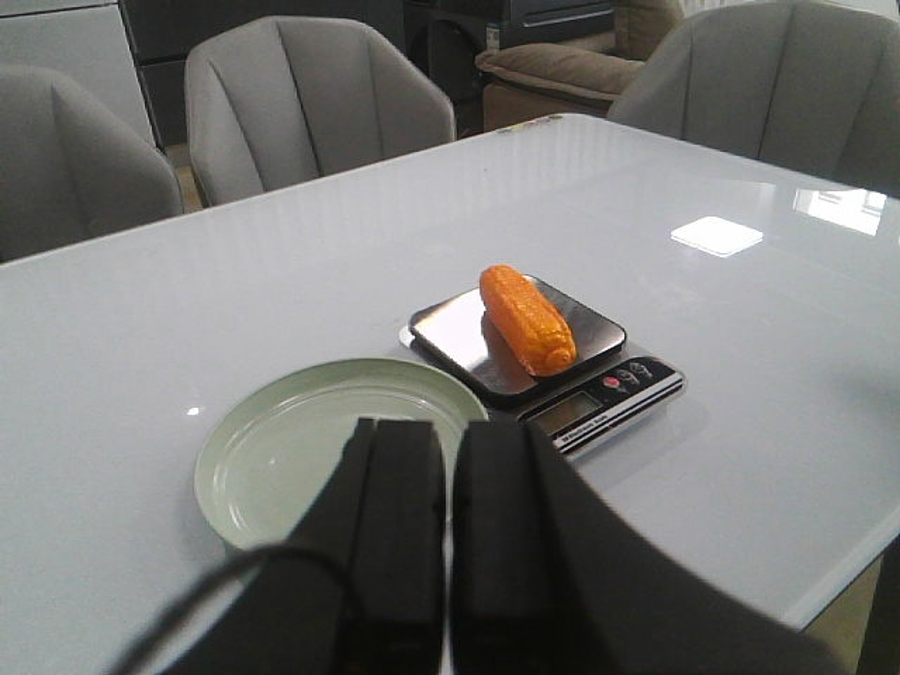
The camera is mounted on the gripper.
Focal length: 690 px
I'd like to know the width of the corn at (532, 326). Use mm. approximately 43 mm
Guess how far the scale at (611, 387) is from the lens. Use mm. approximately 514 mm
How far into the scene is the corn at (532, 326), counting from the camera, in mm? approximately 494 mm
